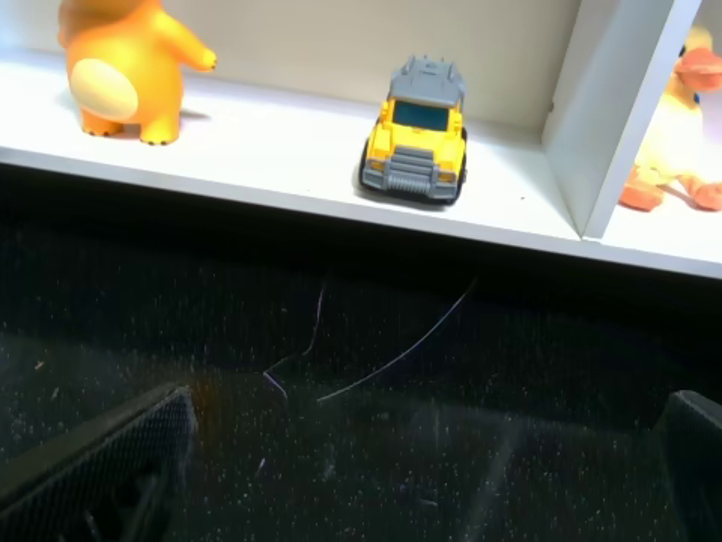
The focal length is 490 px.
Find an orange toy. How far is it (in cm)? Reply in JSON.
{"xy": [128, 45], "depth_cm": 28.3}
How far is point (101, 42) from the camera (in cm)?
27.9
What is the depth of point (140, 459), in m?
0.082
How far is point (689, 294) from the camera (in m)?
0.430
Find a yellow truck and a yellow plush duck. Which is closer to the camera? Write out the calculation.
Yellow truck: at (415, 148), depth: about 26.9 cm
Yellow plush duck: at (670, 152), depth: about 33.2 cm
Depths: 26.9 < 33.2
Answer: yellow truck
